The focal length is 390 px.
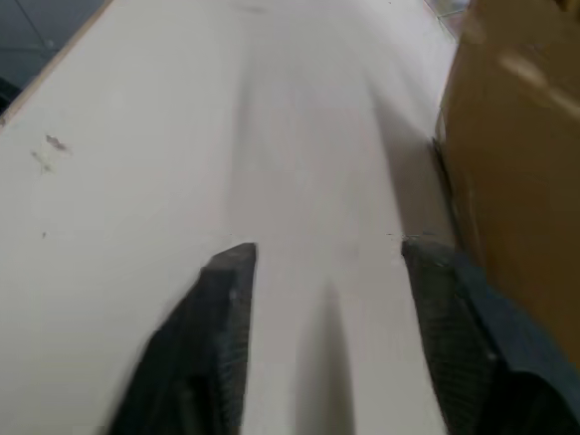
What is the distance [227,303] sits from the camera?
74mm

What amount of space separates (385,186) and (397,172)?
22 mm

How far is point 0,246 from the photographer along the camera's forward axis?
0.261ft

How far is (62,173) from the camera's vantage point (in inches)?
3.75

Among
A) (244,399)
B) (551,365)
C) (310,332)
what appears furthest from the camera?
(310,332)

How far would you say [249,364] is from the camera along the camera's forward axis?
92mm

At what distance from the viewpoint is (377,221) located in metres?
0.183

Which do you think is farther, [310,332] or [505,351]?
[310,332]

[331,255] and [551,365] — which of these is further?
[331,255]

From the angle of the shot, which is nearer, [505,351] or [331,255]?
[505,351]

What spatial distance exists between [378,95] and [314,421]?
217mm

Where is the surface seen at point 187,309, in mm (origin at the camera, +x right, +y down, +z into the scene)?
(-19, 17, 74)

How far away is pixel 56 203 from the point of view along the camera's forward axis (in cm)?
9.1

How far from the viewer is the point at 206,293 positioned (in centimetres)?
7.8

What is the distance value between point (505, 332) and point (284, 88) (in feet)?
0.501

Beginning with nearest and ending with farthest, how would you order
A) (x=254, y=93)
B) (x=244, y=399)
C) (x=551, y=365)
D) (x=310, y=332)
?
1. (x=551, y=365)
2. (x=244, y=399)
3. (x=310, y=332)
4. (x=254, y=93)

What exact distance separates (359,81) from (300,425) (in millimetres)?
215

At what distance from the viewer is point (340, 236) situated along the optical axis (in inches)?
6.08

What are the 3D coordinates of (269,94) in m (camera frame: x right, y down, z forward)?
(-0.009, -0.055, 0.176)

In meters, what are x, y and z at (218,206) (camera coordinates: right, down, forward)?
(-0.022, -0.003, 0.122)

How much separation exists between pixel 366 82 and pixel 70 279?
22.8 centimetres

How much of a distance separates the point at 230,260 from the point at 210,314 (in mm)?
24

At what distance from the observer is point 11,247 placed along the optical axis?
0.265ft
